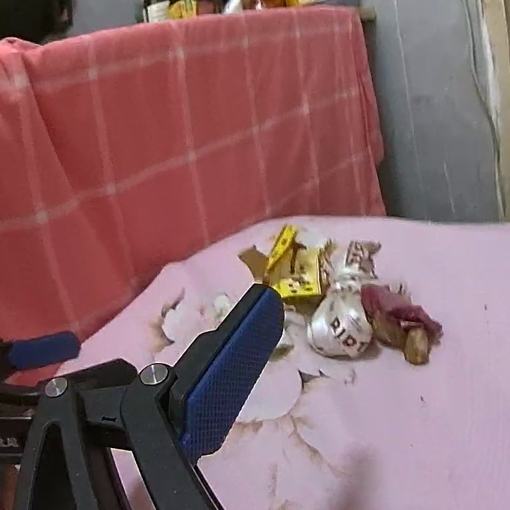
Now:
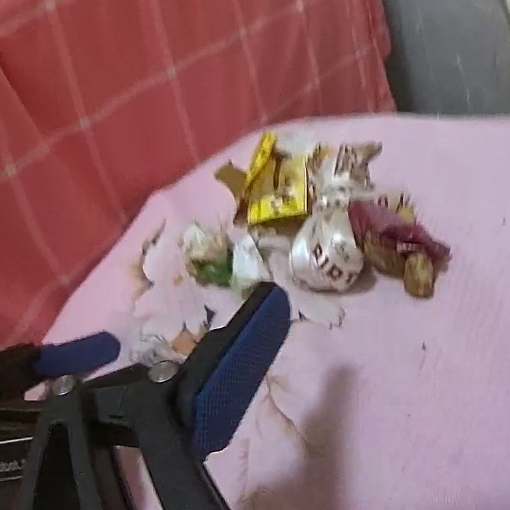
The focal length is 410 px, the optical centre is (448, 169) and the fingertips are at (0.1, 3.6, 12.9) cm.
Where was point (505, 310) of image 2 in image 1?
[490, 375]
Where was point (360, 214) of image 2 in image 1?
[371, 296]
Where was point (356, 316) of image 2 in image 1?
[366, 377]
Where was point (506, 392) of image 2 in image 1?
[491, 433]
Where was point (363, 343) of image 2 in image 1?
[372, 397]
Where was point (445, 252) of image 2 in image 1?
[438, 329]
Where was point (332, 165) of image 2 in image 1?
[342, 257]
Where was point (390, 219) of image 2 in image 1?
[396, 301]
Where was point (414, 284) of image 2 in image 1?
[413, 353]
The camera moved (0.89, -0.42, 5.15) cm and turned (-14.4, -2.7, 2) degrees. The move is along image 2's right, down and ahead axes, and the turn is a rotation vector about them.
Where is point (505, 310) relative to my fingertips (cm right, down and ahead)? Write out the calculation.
Match in image 1: (490, 375)
Lens distortion: too large to triangulate
Depth ≈ 15.7 cm
Right of the camera ≈ 2.3 cm
Down from the camera ≈ 5.7 cm
Offset = (right, down, depth) − fingertips = (2.3, 5.7, 15.7) − (0.1, 3.6, 12.9) = (2.2, 2.1, 2.8) cm
Between the fingers? no
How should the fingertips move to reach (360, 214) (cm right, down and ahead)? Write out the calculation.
Match in image 1: (371, 296)
Lens distortion: small
Corrected for the turn = (371, 296) rotated by (14.4, 2.7, -2) degrees = (396, 191)
Shift in x = 396 − 360 = 36 px
Pixels from centre = 396 − 448 = -52 px
Depth = (focal length × move right − pixels from centre × move ahead) / shift = (410 × 0.89 − (-52) × 5.15) / 36 = (364.9 − (-267.8)) / 36 = 632.7 / 36 = 17.6 cm
Right of the camera = (x − centre x) × depth / focal length = (360 − 448) × 17.6 / 410 = -3.8 cm
Down from the camera = (y − centre y) × depth / focal length = (214 − 169) × 17.6 / 410 = 1.9 cm
Offset = (right, down, depth) − fingertips = (-3.8, 1.9, 17.6) − (0.1, 3.6, 12.9) = (-3.9, -1.7, 4.7) cm
Between the fingers? no
